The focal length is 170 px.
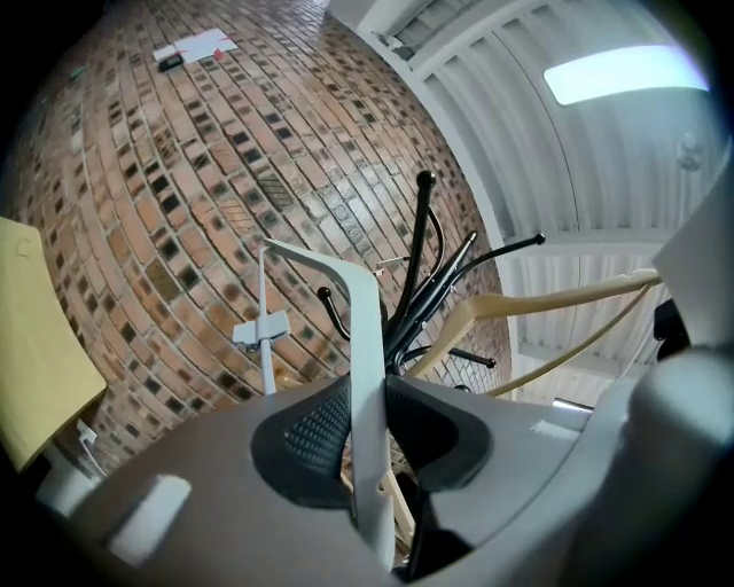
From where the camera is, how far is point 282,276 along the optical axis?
42.5 centimetres

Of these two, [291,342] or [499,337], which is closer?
[291,342]

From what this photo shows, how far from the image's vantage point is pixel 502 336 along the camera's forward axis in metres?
1.265

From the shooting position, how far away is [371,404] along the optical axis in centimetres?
10.1

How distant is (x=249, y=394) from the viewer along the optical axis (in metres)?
0.387

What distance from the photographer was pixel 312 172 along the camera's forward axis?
0.437 metres

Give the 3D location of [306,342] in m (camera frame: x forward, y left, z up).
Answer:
(0.467, 0.164, -0.139)

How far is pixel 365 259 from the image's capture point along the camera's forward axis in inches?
21.43

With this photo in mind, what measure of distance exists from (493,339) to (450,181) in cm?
116.4

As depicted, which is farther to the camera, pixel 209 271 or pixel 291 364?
pixel 291 364

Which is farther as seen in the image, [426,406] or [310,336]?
[310,336]

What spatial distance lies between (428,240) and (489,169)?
100.3 cm

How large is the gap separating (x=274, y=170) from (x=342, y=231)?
0.260 metres

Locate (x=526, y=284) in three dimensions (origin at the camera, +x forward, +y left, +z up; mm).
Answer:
(1365, -1612, 81)

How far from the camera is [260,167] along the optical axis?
1.202 ft

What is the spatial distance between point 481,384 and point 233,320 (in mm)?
1579

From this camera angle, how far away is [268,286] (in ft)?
1.342
